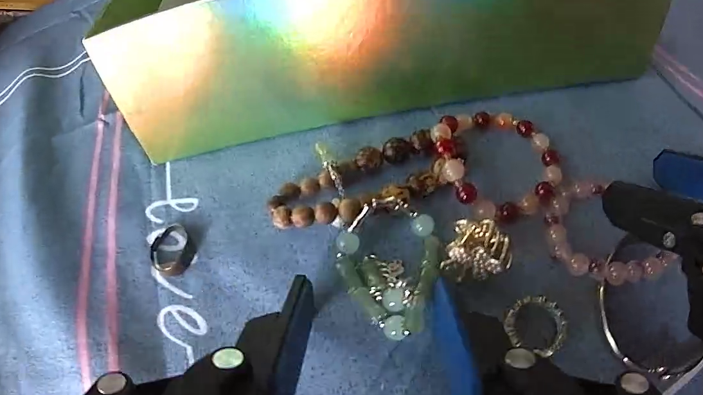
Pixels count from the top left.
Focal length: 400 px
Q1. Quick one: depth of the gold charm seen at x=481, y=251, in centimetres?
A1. That's 11.9 cm.

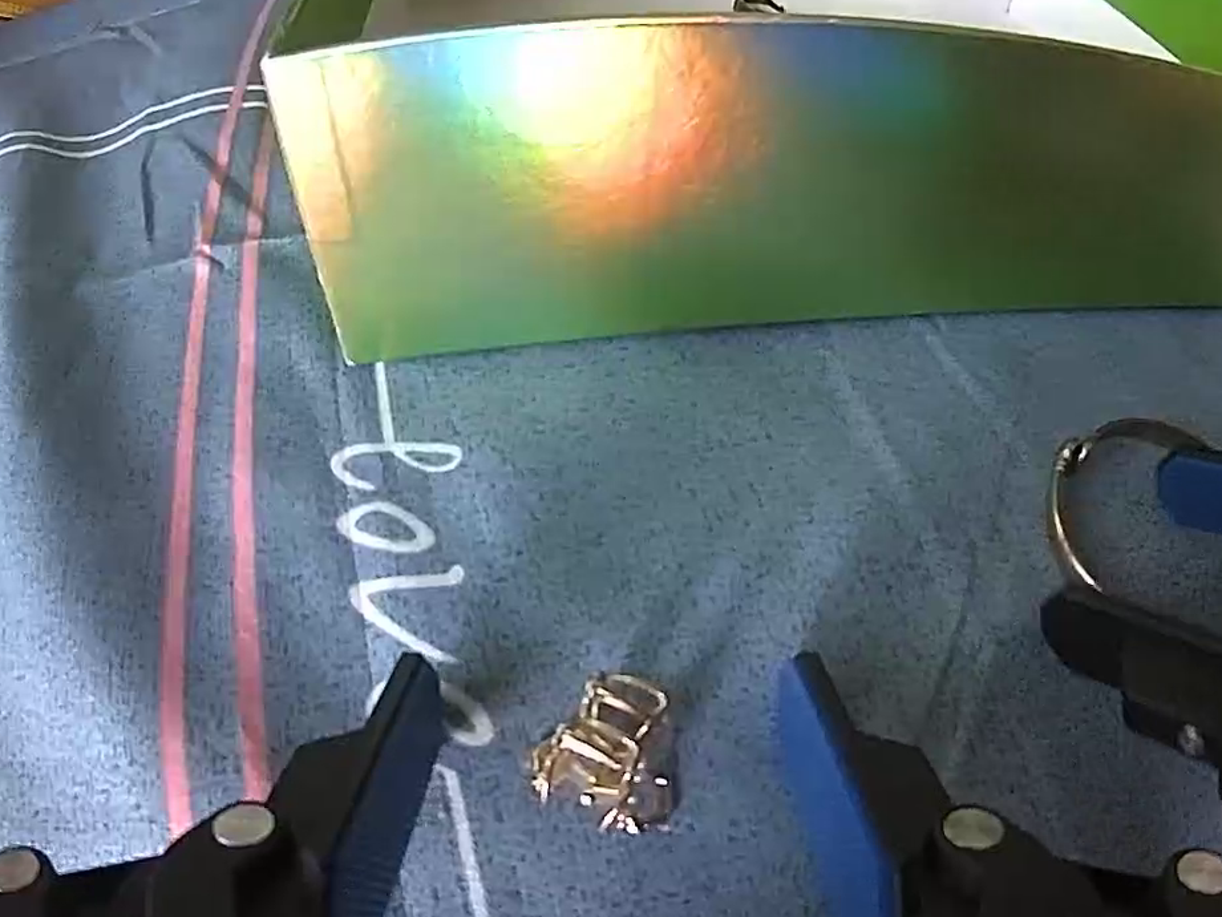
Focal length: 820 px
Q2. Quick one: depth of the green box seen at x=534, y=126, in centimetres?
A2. That's 12.8 cm.

